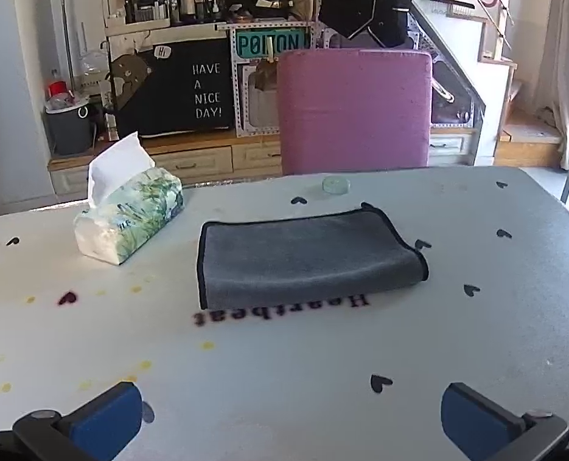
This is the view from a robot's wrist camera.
(1) Point to a pink chair, then give the depth in cm. Not visible? Then just say not visible.
Solution: <354, 112>, 210 cm
(2) Tell me the distance from the viewpoint to the small round disc at <336, 186>. [cm] Roughly is fine. Not visible? Then just say not visible.
Solution: 83 cm
(3) Give a pixel on the white table, and its distance along the optical axis in cm. Not visible? Then just say not visible.
Solution: <506, 312>, 55 cm
(4) What depth would a depth sensor at the camera report for the tissue box at <129, 218>? [cm] Roughly is fine. Not visible? Then just say not visible.
Solution: 64 cm
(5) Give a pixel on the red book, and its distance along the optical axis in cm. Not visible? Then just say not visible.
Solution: not visible
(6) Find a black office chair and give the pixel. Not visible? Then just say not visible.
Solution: not visible
